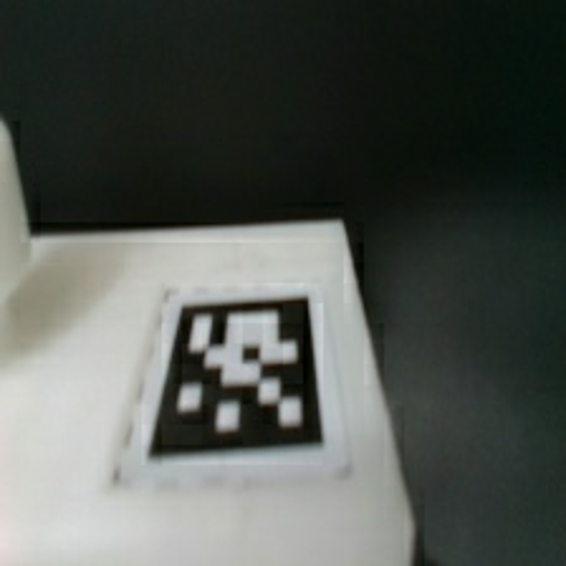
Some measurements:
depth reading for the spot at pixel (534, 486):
4 inches
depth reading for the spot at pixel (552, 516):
4 inches
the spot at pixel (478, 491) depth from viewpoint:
4 inches
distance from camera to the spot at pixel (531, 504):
4 inches
